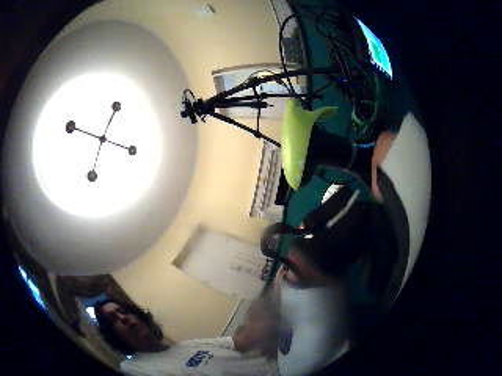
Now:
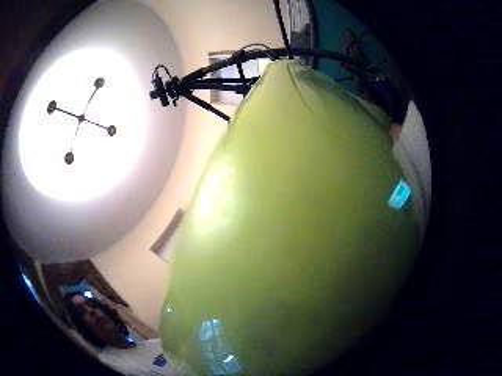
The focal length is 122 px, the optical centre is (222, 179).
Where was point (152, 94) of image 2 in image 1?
[183, 114]
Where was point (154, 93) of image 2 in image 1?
[184, 112]
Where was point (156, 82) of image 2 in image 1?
[185, 103]
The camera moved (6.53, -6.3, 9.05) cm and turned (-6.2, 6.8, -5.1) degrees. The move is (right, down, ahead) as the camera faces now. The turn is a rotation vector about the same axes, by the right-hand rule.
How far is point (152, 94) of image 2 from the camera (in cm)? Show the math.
Same point in image 1: (183, 114)
Lens distortion: too large to triangulate
Depth ≈ 39.2 cm
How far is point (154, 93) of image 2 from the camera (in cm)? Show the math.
Same point in image 1: (184, 112)
Lens distortion: too large to triangulate
Depth ≈ 38.9 cm
